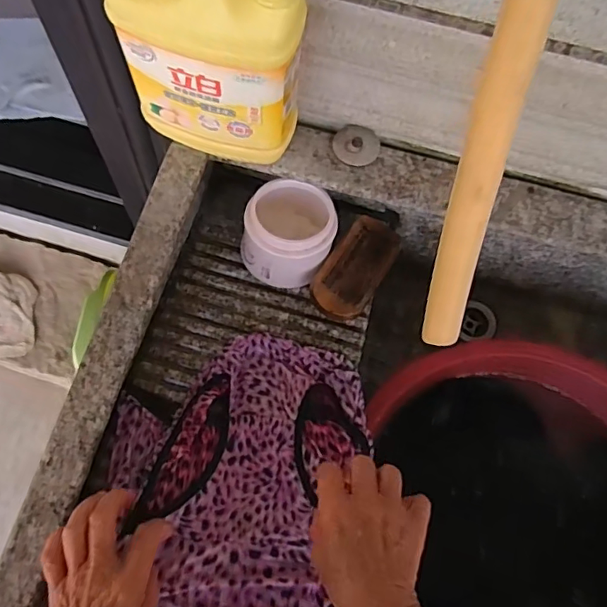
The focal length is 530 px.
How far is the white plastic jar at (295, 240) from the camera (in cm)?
56.8
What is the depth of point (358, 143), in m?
0.532
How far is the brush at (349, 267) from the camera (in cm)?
57.8
